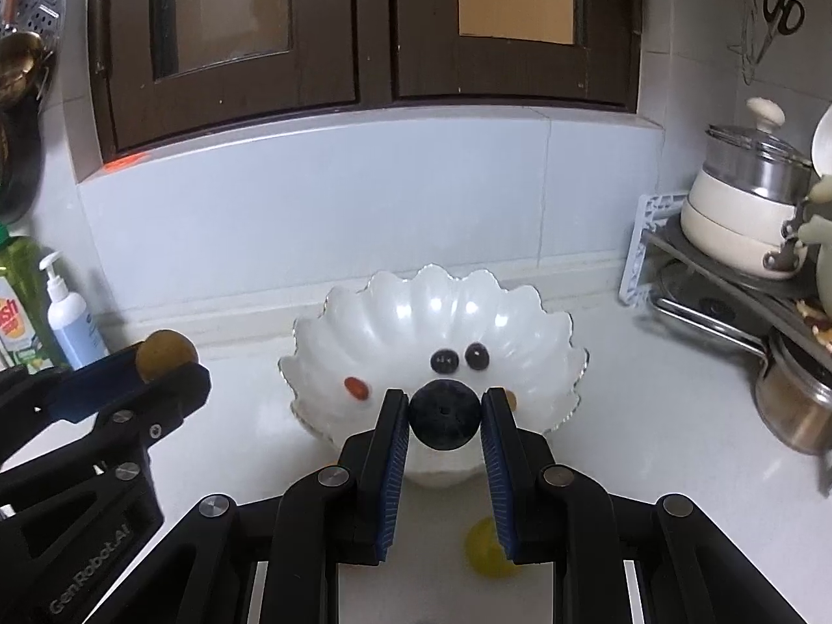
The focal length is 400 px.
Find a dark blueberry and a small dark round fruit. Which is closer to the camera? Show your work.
Dark blueberry: pixel (476, 357), depth: about 41.6 cm
Small dark round fruit: pixel (444, 413), depth: about 11.8 cm
Comparison: 11.8 < 41.6
Answer: small dark round fruit
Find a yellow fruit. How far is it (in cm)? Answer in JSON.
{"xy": [483, 551], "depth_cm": 23.0}
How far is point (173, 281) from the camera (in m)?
0.43
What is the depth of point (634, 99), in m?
0.51
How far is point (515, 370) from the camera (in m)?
0.41
